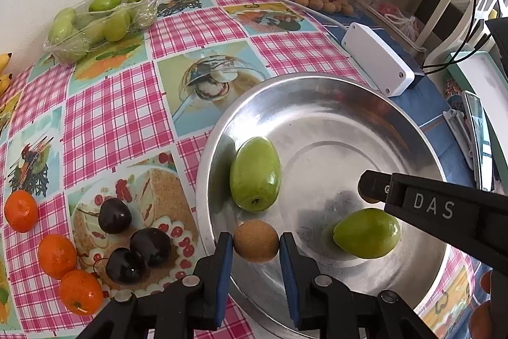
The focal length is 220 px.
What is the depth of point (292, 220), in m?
0.174
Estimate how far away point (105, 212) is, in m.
0.140
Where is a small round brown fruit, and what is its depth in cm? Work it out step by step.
Position in the image: (255, 239)
Edges: (256, 219), (256, 262)
Span in pixels = 262 - 219 = 43 px
Actual span ≈ 2.5 cm
Depth = focal length * actual span / span in pixels = 220 * 2.5 / 43 = 12.8 cm
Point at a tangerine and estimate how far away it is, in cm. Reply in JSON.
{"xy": [80, 290], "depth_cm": 10.7}
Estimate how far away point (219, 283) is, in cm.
7.6
